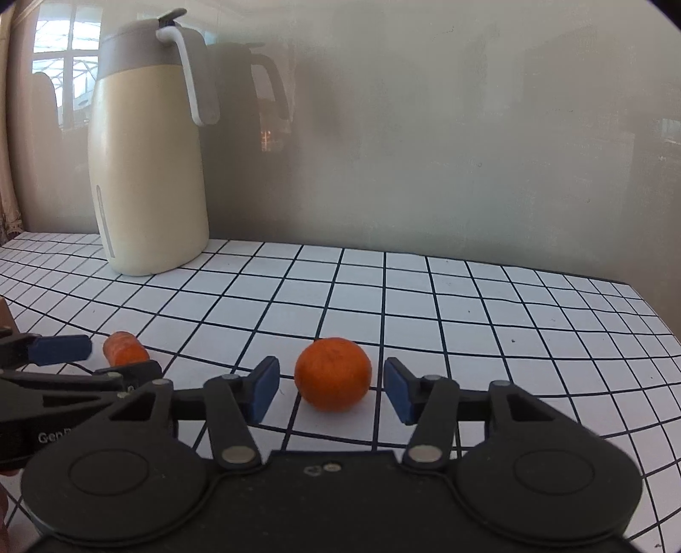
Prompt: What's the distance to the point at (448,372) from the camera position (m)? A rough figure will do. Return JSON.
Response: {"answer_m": 0.21}

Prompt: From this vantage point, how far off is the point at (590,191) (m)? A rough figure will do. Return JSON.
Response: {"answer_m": 0.30}

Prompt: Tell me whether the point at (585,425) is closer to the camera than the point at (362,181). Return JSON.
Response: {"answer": true}

